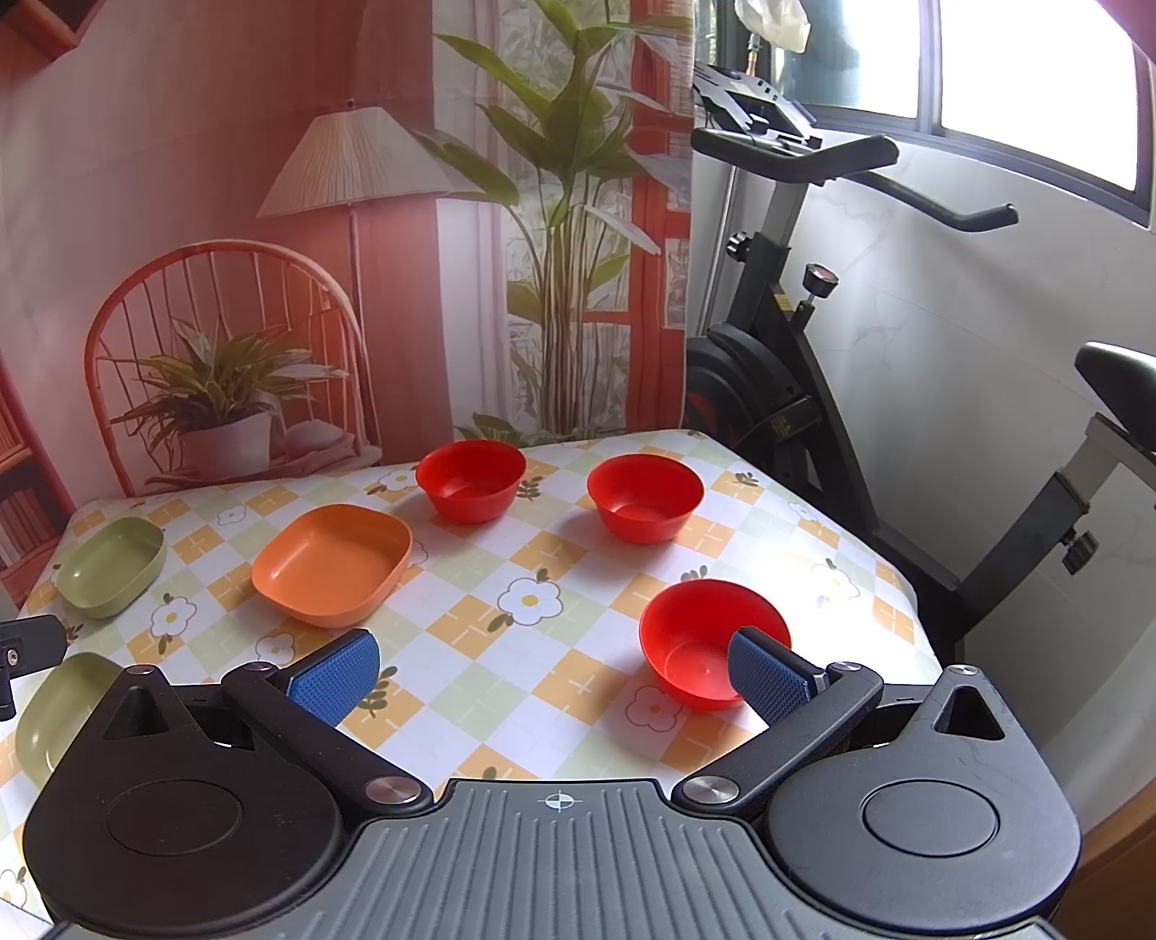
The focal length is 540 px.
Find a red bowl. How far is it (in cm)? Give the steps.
Location: (644, 497)
Opposite edges: (592, 498), (701, 498)
Size in the image = 701 - 592 = 109 px
Actual size ≈ 11.5 cm
Distance from the camera = focal length * actual size / size in the image = 540 * 11.5 / 109 = 57.0 cm
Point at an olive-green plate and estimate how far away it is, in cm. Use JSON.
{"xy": [118, 562], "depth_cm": 50.2}
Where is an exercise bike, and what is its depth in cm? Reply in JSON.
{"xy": [760, 396], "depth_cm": 87.1}
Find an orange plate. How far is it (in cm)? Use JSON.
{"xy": [334, 562], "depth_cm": 52.3}
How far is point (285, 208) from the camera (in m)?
0.534
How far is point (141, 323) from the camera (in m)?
0.521
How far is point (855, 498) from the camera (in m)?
0.747
